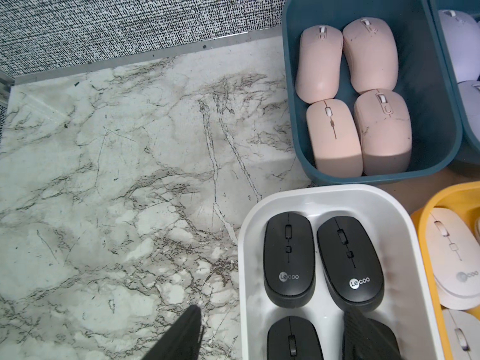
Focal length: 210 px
(1) Using the camera on my hand, how far up or down is the dark teal box at 424,67 from where I point (inches)?
Solution: up 3.9
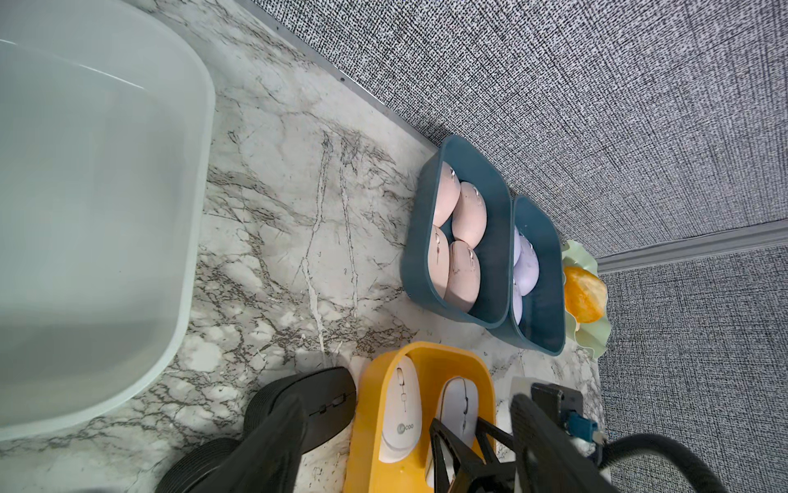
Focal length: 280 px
(2) Using the camera on my hand, how far up or down is the translucent white tub at 85,213 from where I point (inches)?
Solution: up 0.9
